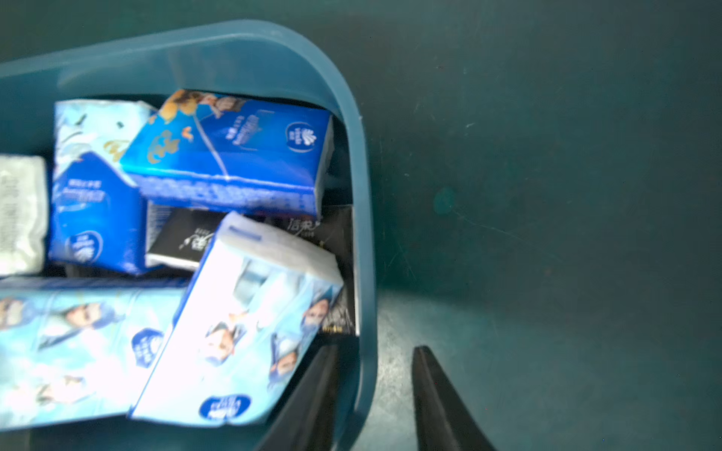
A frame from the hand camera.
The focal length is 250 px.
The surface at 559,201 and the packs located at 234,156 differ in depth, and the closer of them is the packs located at 234,156.
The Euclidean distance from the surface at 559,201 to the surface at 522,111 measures 5 cm.
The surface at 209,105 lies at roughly 11 cm from the camera.
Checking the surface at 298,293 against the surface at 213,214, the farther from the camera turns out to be the surface at 213,214.
